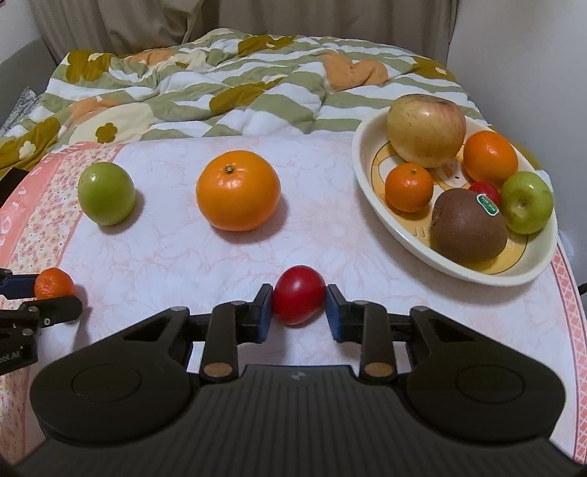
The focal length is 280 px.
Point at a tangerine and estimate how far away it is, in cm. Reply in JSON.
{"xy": [237, 188], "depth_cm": 16.7}
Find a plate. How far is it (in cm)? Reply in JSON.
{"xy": [527, 255], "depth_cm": 16.2}
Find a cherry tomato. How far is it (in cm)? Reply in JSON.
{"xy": [298, 294], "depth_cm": 13.0}
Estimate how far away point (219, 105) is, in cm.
61.5
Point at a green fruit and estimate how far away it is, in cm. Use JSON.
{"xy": [106, 192], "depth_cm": 17.6}
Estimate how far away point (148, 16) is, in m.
0.84
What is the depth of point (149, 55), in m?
0.79
